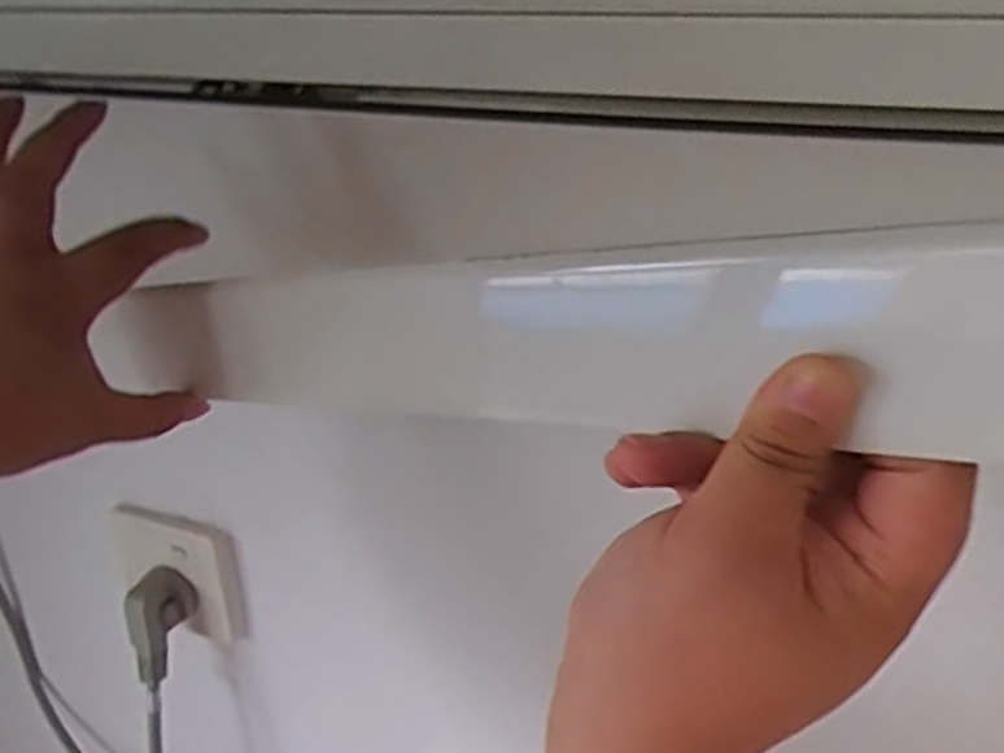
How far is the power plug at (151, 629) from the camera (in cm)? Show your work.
Edge pixels: (187, 578), (140, 680)
Physical span ≈ 7.0 cm
Apparent span = √((187 − 140)² + (680 − 578)²) = 112 px
Focal length ≈ 960 px
Depth = focal length × physical span / apparent span = 960 × 7.0 / 112 = 60.0 cm
